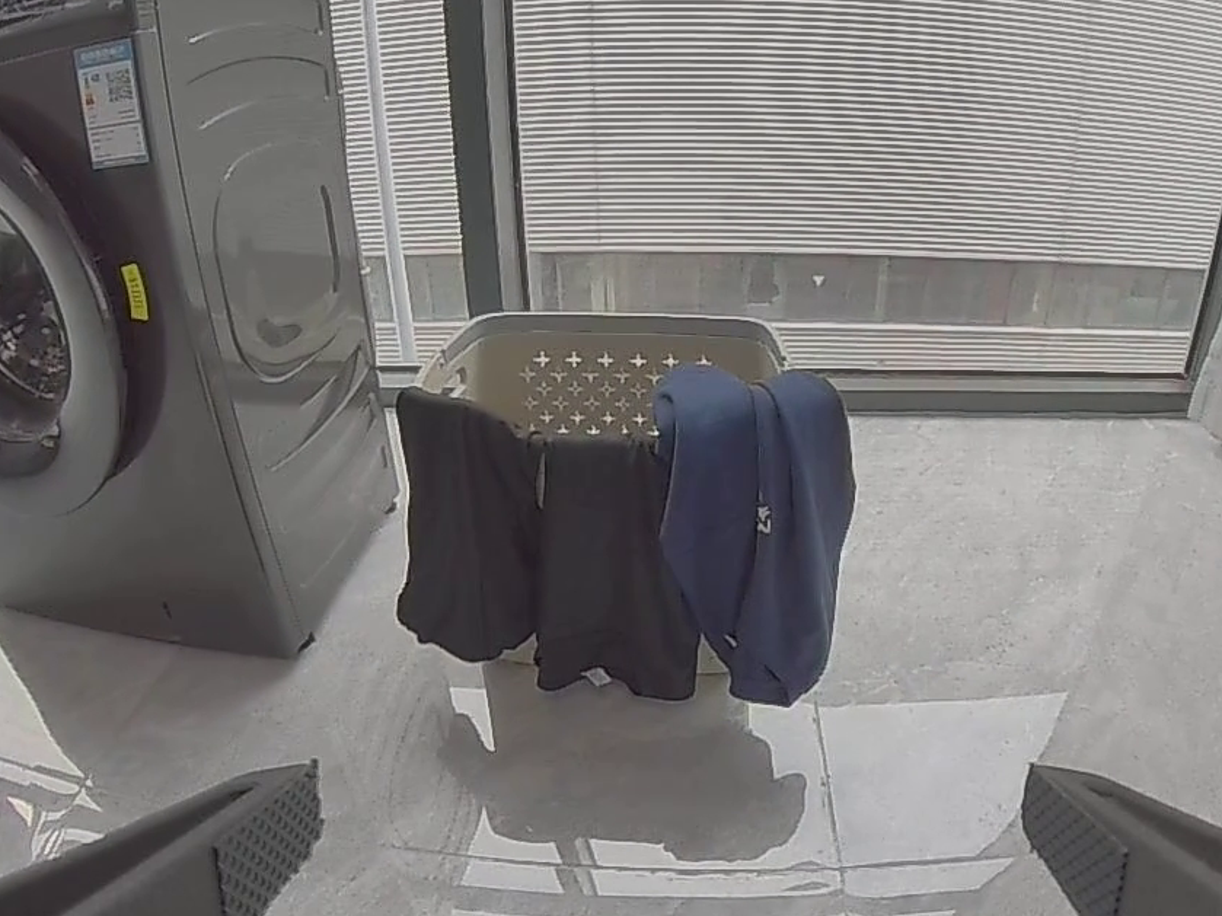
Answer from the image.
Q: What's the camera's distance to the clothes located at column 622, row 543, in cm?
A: about 70.6 cm
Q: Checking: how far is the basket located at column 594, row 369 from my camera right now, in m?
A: about 0.938 m
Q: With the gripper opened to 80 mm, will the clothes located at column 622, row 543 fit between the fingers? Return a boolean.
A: false
